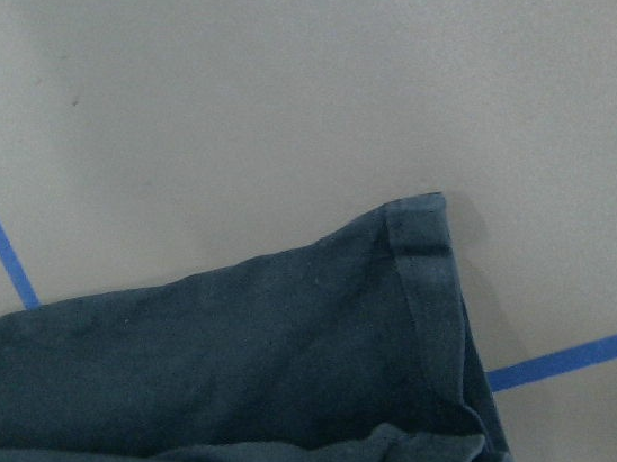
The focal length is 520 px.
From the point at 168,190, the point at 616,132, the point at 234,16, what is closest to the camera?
the point at 616,132

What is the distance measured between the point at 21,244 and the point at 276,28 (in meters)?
0.17

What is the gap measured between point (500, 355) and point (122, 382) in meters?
0.17

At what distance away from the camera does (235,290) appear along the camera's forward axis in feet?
0.76

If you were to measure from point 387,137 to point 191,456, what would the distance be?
0.16m

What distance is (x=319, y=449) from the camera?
0.22 meters

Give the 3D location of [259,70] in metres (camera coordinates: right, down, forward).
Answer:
(-0.021, -0.068, 0.218)

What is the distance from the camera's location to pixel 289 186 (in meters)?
0.23

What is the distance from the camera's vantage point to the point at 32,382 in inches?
10.31

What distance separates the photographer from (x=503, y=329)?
217 millimetres

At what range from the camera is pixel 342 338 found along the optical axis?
0.23 meters

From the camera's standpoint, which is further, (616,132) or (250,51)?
(250,51)

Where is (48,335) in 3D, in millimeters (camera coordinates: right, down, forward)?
(-127, 51, 254)

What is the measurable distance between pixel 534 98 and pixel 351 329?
4.64 inches

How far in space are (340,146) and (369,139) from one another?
1.2 centimetres

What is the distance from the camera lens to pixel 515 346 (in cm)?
21.8

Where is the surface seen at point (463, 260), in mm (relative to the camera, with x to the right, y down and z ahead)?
(64, 12, 215)

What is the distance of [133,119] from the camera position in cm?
23.4

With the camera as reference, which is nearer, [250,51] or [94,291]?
[250,51]

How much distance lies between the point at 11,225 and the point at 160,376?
0.354 feet

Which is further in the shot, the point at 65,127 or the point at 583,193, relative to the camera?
the point at 65,127

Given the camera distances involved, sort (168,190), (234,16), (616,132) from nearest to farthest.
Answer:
(616,132), (234,16), (168,190)

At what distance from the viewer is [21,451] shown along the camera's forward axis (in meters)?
0.26
